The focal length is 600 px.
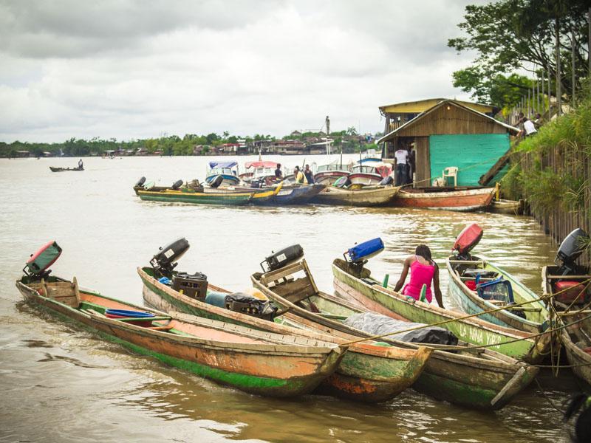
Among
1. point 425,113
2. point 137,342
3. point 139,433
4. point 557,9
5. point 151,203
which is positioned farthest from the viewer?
point 151,203

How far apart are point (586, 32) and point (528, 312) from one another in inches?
626

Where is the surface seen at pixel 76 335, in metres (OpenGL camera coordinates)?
(-3.40, -1.77, -9.36)

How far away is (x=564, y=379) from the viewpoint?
6.60 meters

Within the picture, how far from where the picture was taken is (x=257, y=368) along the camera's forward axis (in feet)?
20.9

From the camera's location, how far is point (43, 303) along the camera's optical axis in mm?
9974

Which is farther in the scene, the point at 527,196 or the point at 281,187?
the point at 281,187

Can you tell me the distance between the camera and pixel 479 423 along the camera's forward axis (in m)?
5.87

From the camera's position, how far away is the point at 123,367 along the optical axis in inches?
313

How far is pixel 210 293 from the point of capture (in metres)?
9.28

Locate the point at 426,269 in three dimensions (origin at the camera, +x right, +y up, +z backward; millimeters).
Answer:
(1897, -689, -8724)

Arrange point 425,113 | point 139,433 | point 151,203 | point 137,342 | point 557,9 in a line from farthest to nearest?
point 151,203
point 425,113
point 557,9
point 137,342
point 139,433

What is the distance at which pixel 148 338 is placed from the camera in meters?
7.68

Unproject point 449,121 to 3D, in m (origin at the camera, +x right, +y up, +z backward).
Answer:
(6.60, 4.29, -25.84)

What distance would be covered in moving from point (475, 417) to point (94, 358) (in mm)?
5166

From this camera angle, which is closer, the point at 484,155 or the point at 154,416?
the point at 154,416

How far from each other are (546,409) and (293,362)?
2656 mm

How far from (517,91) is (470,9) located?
10.1m

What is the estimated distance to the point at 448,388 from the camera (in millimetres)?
6100

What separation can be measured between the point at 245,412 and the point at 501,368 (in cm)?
262

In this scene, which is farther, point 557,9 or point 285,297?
point 557,9

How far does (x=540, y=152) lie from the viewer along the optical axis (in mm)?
15250

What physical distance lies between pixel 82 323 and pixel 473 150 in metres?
20.5
